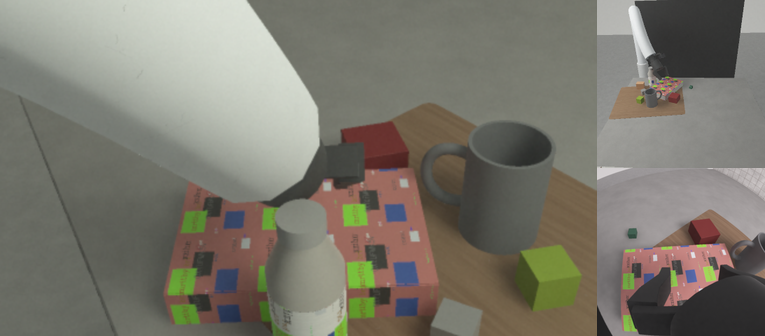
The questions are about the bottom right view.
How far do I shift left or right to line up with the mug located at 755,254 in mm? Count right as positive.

129

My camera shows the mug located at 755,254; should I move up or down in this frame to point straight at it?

up

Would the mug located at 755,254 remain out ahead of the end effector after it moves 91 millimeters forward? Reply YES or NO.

NO

